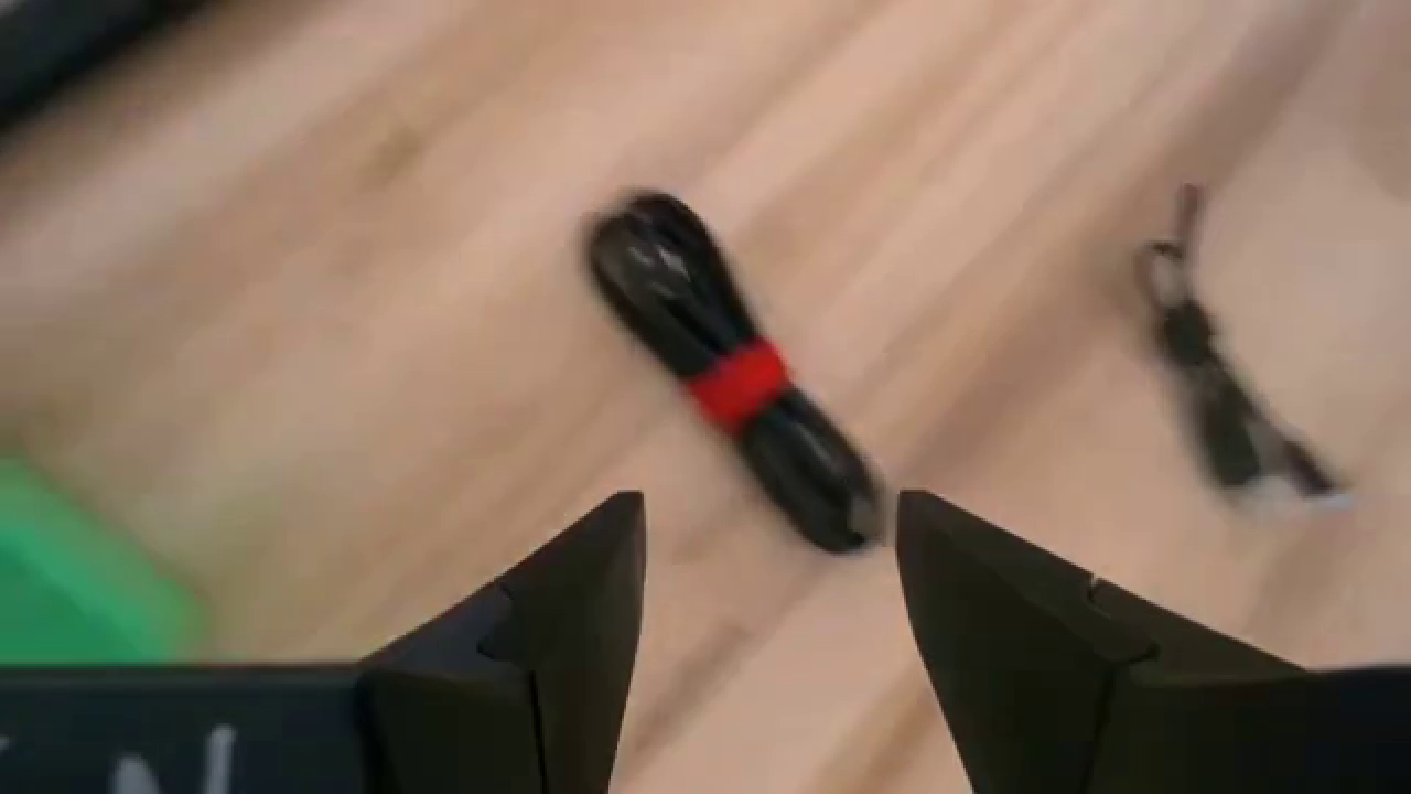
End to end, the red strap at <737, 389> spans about 0.03 m.
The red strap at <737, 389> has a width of 0.02 m.
